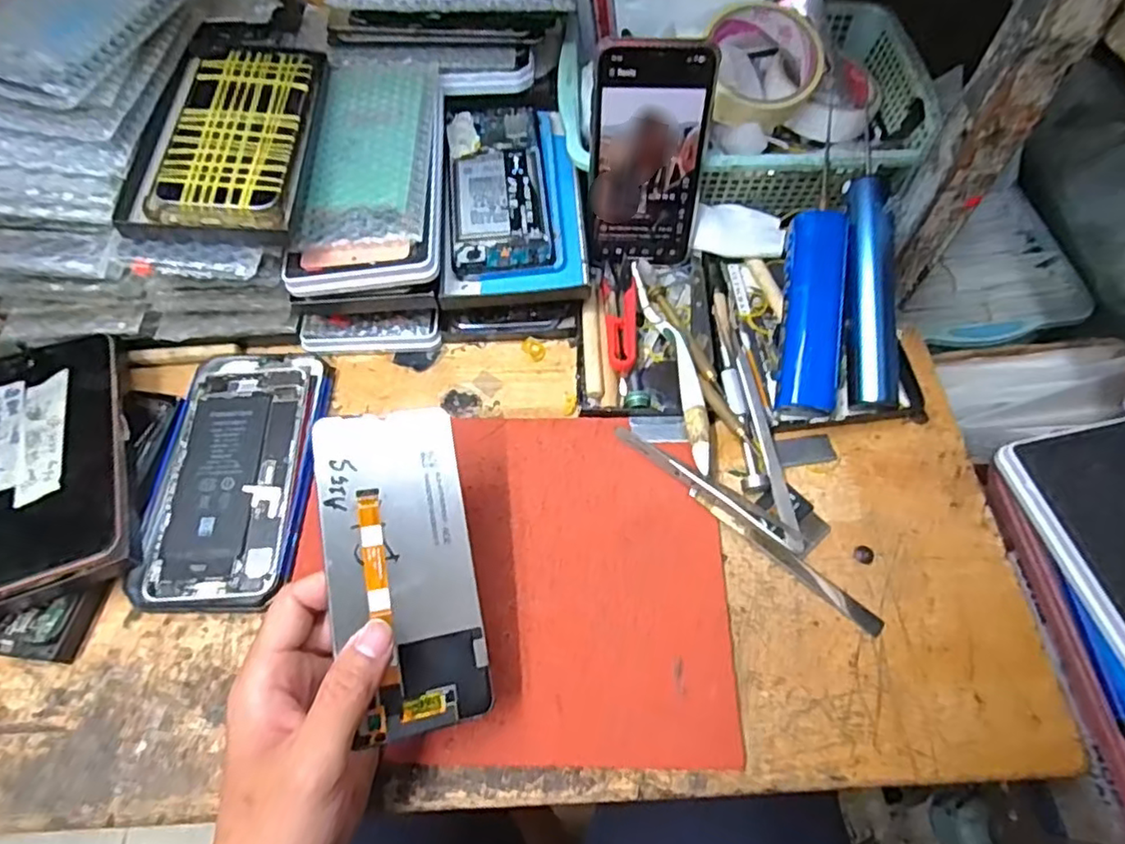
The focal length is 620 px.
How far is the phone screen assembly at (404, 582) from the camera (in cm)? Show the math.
Edge pixels: (376, 415), (423, 733)
Actual size across the line of sight ~ 16.1 cm
Size in pixels = sqrt((423 - 376)**2 + (733 - 415)**2) = 321 px
Distance = focal length * actual size / size in pixels = 620 * 16.1 / 321 = 31.1 cm
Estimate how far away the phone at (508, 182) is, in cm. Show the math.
Edge pixels: (498, 107), (507, 270)
Actual size across the line of sight ~ 12.1 cm
Size in pixels = sqrt((507 - 498)**2 + (270 - 107)**2) = 163 px
Distance = focal length * actual size / size in pixels = 620 * 12.1 / 163 = 46.0 cm
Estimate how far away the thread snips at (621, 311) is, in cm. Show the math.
Edge pixels: (616, 264), (625, 377)
Actual size across the line of sight ~ 8.0 cm
Size in pixels = sqrt((625 - 616)**2 + (377 - 264)**2) = 113 px
Distance = focal length * actual size / size in pixels = 620 * 8.0 / 113 = 43.9 cm
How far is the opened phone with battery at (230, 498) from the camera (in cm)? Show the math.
Edge pixels: (274, 355), (199, 612)
Actual size across the line of sight ~ 17.4 cm
Size in pixels = sqrt((274 - 199)**2 + (612 - 355)**2) = 268 px
Distance = focal length * actual size / size in pixels = 620 * 17.4 / 268 = 40.3 cm
